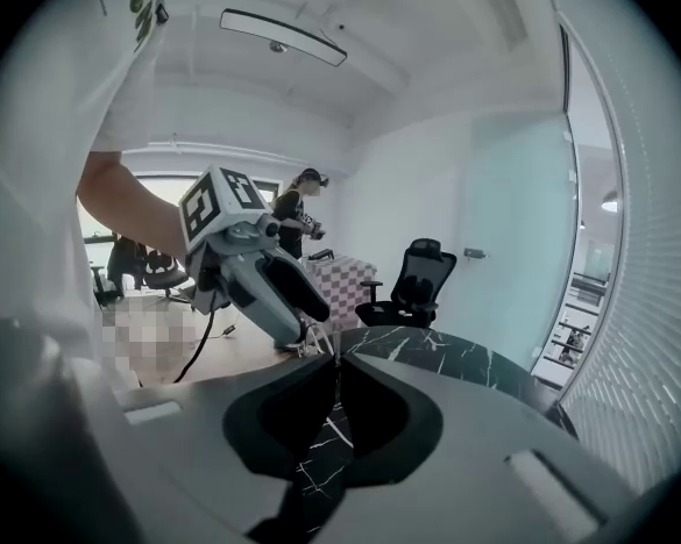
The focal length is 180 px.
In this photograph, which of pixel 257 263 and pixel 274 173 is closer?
pixel 257 263

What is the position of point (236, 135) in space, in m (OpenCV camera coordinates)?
(-1.426, -1.870, 1.803)

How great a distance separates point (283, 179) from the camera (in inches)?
103.00

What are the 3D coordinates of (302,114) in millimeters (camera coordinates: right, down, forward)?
(-624, -2545, 2194)

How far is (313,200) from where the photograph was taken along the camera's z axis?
292.0 cm

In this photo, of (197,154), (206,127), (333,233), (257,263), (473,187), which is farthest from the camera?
(333,233)

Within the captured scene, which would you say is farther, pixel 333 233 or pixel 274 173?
pixel 333 233

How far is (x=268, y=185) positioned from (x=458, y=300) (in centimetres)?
314.9

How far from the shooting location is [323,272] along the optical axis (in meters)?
1.470

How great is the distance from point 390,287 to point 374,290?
637 mm

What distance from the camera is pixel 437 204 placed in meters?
1.660

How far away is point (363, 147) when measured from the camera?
2489 mm

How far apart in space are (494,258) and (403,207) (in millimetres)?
1182

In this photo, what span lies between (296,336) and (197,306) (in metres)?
0.141

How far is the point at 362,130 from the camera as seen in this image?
2472 millimetres

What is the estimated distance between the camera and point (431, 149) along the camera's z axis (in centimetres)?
162.1

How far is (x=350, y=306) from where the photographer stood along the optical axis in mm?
1714

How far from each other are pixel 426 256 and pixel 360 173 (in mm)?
1888

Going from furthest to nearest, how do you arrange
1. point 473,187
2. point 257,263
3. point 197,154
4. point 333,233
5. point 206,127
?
1. point 333,233
2. point 197,154
3. point 206,127
4. point 473,187
5. point 257,263

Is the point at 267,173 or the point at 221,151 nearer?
the point at 221,151

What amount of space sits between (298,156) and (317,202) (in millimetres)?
857

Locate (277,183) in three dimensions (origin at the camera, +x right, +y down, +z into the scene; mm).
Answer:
(-1047, -1479, 2614)

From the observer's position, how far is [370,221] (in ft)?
8.140
